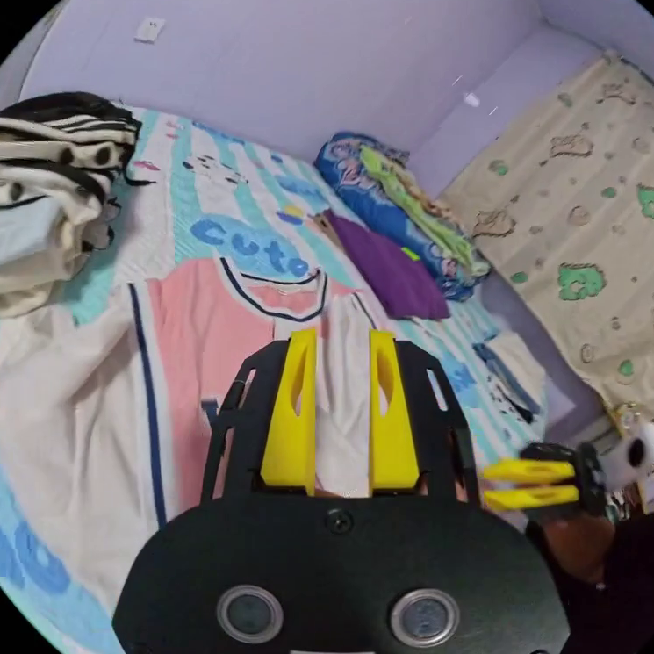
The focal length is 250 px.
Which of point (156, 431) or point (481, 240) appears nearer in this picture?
point (156, 431)

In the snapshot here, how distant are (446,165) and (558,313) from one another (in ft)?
4.259

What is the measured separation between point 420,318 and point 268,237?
51.3 cm

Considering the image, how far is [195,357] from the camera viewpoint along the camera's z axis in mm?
289

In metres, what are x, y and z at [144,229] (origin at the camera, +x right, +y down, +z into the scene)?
(-0.327, -0.172, 0.354)

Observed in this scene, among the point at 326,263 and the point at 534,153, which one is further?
the point at 534,153

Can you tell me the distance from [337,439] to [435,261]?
92.8 cm

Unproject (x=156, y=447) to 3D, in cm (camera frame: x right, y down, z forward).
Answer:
(-17.4, 11.9, 19.9)

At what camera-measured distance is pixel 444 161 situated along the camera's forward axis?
58.22 inches

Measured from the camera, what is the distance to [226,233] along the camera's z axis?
1.617 ft

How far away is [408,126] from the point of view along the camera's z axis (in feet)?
4.748

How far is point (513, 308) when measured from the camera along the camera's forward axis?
126.6 cm

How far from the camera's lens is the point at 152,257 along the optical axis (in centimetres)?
33.6

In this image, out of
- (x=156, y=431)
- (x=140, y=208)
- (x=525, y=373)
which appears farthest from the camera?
(x=525, y=373)

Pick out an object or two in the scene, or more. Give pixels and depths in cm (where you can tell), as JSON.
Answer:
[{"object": "lilac wall", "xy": [317, 34]}, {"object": "cream patterned curtain", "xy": [624, 254]}, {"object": "striped cartoon bedsheet", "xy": [220, 192], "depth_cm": 59.6}]

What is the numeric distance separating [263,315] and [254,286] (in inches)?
2.61

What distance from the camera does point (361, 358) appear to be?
1.549 ft

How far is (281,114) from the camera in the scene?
1.088m
